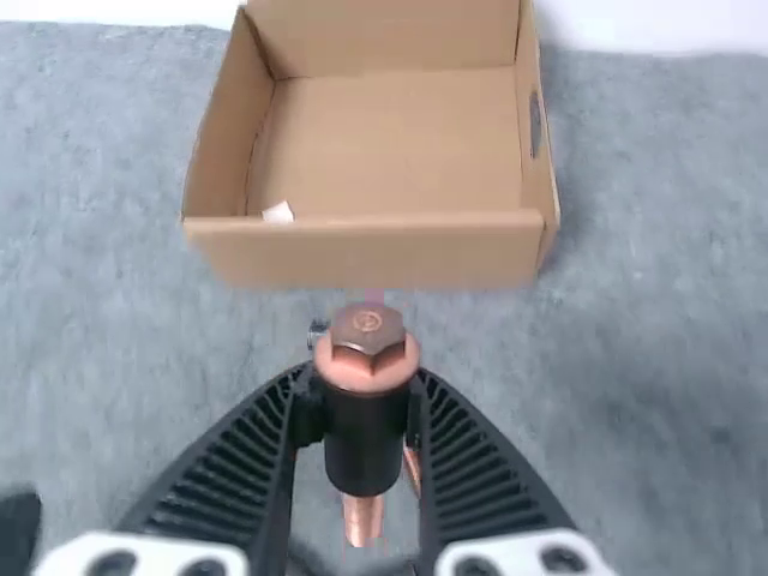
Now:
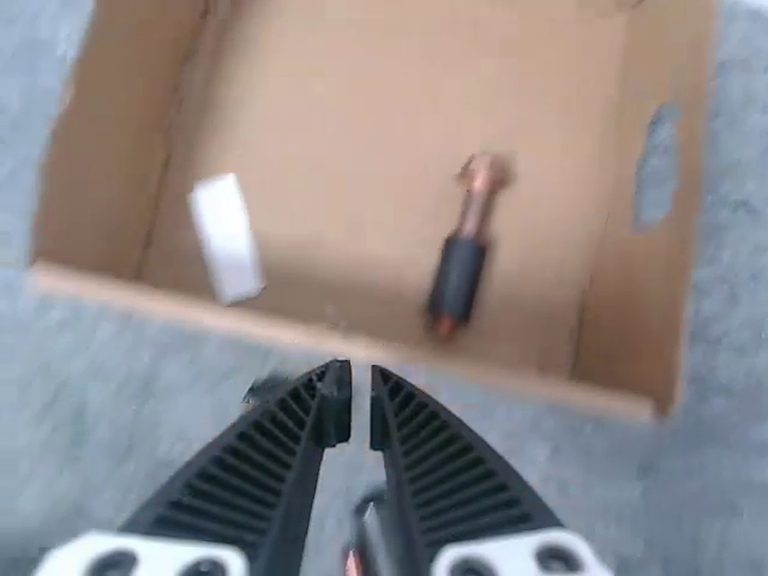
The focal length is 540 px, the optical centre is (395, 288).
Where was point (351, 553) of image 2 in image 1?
hidden
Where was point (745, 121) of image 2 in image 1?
[603, 109]
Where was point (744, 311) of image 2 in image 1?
[641, 210]
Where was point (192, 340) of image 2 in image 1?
[272, 314]
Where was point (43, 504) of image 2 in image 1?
[185, 439]
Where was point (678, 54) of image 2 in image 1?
[525, 70]
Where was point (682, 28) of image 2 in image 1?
[523, 58]
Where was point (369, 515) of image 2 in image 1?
hidden
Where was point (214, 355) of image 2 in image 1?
[288, 320]
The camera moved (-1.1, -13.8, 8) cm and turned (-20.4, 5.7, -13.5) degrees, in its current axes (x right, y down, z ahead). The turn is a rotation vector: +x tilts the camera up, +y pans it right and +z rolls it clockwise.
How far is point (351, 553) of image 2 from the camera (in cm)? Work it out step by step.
Same point in image 1: hidden, so can't triangulate
Estimated depth ≈ 20.9 cm
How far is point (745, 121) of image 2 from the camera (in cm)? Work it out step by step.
Same point in image 1: (603, 109)
Lens distortion: small
Without the rotation = (603, 109) rotated by (20.4, -5.7, 13.5) degrees = (641, -68)
Parallax in y = -68 - 121 = -189 px
Pixels from centre = -68 - 288 = -356 px
Depth = (focal length × move down - pixels from centre × move ahead) / parallax = (540 × (-13.8) - (-356) × 8) / (-189) = (-7452 - (-2848)) / (-189) = -4604 / (-189) = 24.4 cm
